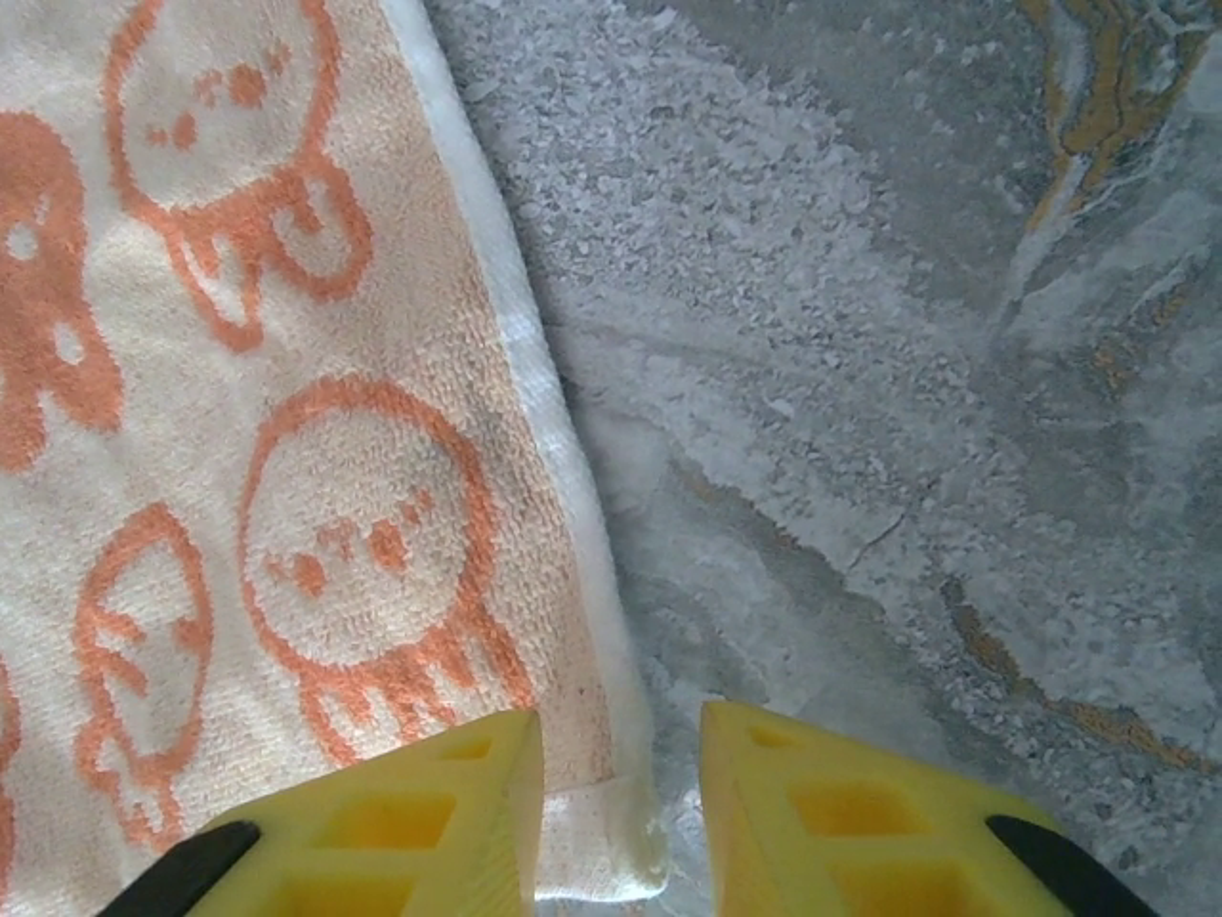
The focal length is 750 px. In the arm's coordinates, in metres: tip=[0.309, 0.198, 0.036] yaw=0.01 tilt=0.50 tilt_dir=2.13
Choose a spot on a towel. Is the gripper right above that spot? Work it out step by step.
Towel: at (302, 539)
Going straight down, the gripper lands at: (655, 694)
Error right in the image ~ -0.062 m
Error up in the image ~ 0.023 m
Image right, in the arm's axes = (cos(yaw), sin(yaw)) = (cos(0.01), sin(0.01)) = (1.000, 0.010)
Image up, in the arm's axes = (-sin(yaw), cos(yaw)) = (-0.010, 1.000)
Move = error right * image right + error up * image up = -0.062 * (1.000, 0.010) + 0.023 * (-0.010, 1.000) = (-0.062, 0.022) m
New position = tip + move = (0.309, 0.198) + (-0.062, 0.022) = (0.247, 0.220) m
Length of the move = sqrt((-0.062)**2 + 0.022**2) = 0.066 m
Lined up (within 0.02 m)? 0.066 >= 0.02, so no
